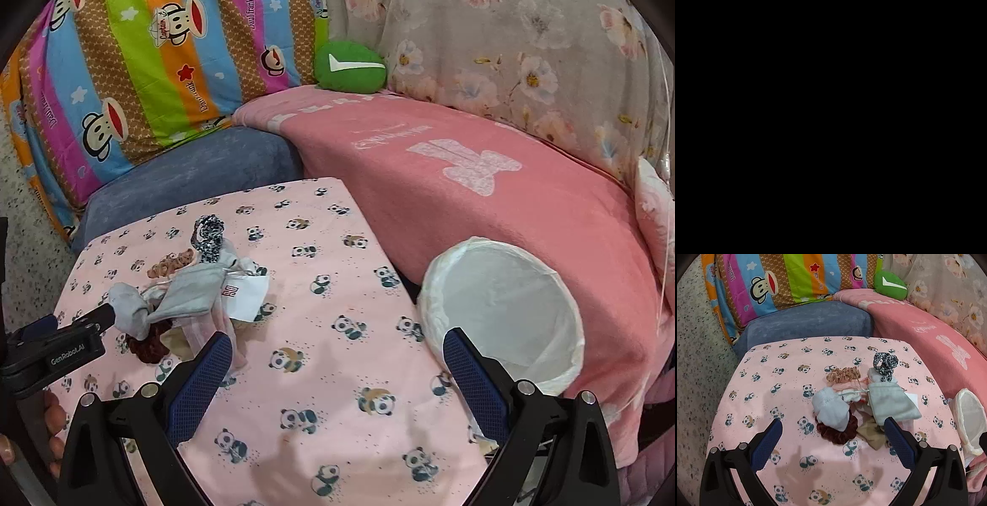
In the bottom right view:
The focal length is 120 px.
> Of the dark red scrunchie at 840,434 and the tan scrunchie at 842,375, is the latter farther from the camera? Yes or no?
Yes
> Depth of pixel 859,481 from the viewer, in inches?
6.0 inches
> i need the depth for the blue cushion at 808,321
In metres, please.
0.547 metres
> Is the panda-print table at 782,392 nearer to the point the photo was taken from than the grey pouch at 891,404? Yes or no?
No
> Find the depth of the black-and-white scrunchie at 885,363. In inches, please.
9.0 inches
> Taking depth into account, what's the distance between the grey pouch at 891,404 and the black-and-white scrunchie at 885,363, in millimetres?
89 millimetres
